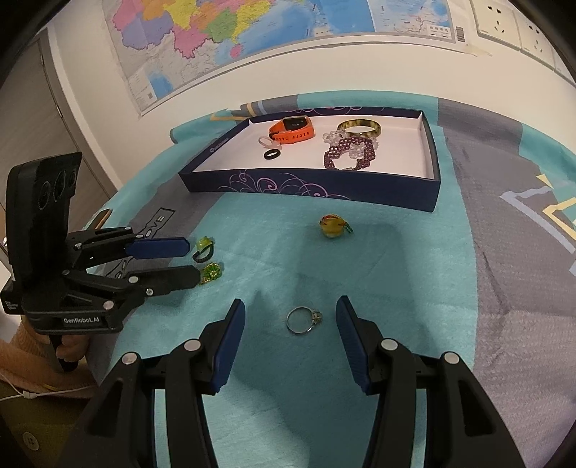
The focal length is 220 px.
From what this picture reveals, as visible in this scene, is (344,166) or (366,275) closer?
(366,275)

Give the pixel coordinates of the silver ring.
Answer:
(303, 320)

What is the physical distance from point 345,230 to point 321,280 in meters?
0.046

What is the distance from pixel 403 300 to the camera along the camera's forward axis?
0.375ft

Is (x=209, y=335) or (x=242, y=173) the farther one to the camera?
(x=242, y=173)

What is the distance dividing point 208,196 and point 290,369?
220 millimetres

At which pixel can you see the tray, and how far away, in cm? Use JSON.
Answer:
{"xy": [313, 187], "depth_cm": 19.3}

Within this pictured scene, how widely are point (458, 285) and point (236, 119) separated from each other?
51.3 centimetres

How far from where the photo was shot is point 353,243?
0.155 metres

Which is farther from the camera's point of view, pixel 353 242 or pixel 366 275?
pixel 353 242

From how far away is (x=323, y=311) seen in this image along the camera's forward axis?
0.409ft

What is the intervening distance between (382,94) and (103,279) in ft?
1.408

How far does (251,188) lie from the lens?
23.0cm

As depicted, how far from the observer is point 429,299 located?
0.357 ft

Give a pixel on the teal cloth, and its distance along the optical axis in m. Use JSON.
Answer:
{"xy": [396, 288], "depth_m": 0.121}

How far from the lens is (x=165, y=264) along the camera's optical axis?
194mm

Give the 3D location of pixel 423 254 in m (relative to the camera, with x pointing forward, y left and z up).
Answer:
(0.131, -0.093, -0.013)

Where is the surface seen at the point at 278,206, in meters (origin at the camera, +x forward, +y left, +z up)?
(0.206, 0.009, 0.025)

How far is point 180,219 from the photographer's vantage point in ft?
0.797

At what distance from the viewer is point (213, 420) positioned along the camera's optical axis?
88mm
